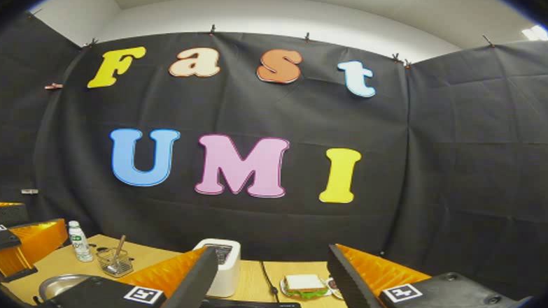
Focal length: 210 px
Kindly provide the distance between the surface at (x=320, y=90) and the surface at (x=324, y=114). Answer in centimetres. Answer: Around 12.6 cm.
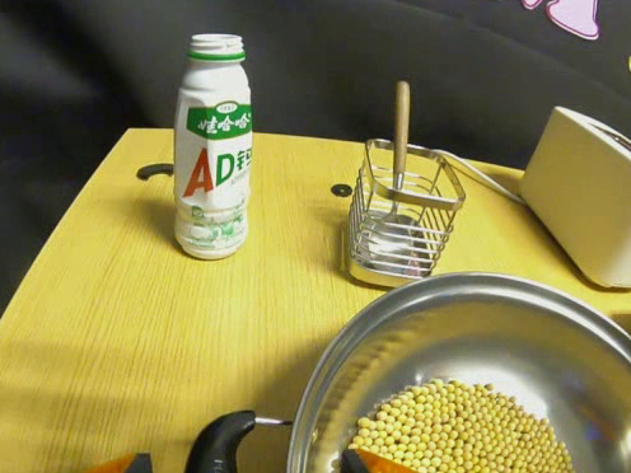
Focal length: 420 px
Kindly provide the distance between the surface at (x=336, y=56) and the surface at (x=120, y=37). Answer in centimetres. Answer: Around 32.8 cm.
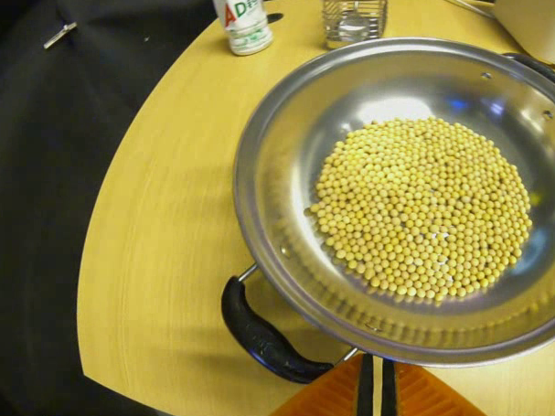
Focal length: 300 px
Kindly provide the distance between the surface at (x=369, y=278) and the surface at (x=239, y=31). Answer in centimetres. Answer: Around 38.2 cm.
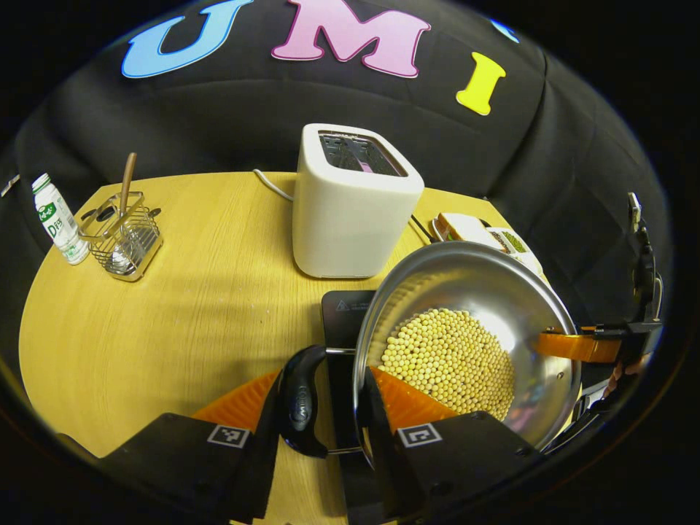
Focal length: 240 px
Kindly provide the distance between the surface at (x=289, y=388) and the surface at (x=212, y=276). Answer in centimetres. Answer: Around 23.6 cm.
